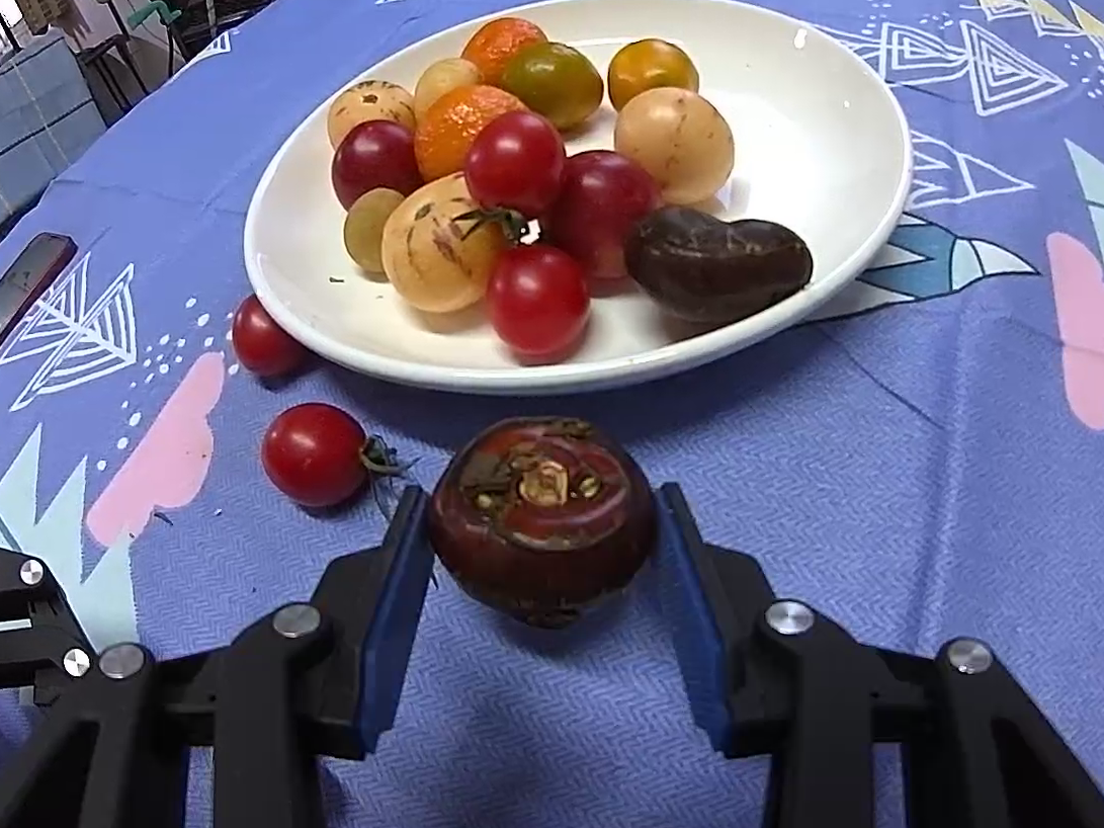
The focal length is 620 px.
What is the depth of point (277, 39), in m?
0.47
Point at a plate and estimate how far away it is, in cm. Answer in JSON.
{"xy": [820, 133], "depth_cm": 22.0}
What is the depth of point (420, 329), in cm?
19.8
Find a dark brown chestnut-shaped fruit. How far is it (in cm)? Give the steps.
Location: (539, 512)
Edges: (458, 583), (625, 452)
Span in pixels = √((625 − 458)² + (583 − 452)²) = 212 px
Real span ≈ 3.9 cm
Depth = focal length × real span ÷ span in pixels = 620 × 3.9 ÷ 212 = 11.4 cm
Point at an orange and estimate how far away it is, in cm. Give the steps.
Location: (443, 138)
Edges: (418, 164), (497, 88)
Span in pixels = √((497 − 418)² + (164 − 88)²) = 110 px
Real span ≈ 3.9 cm
Depth = focal length × real span ÷ span in pixels = 620 × 3.9 ÷ 110 = 22.0 cm
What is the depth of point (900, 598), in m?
0.12
